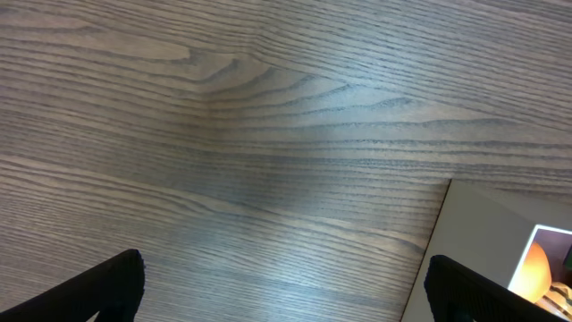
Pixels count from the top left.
The container @ (473,241) sits 21cm from the camera.
The surface at (191,170) lies at roughly 26cm from the camera.
In this image, the depth of the surface at (425,124) is roughly 25cm.
Measured from the camera, the closer of the surface at (226,164) and the surface at (127,266) is the surface at (127,266).
The depth of the surface at (398,190) is 26cm.
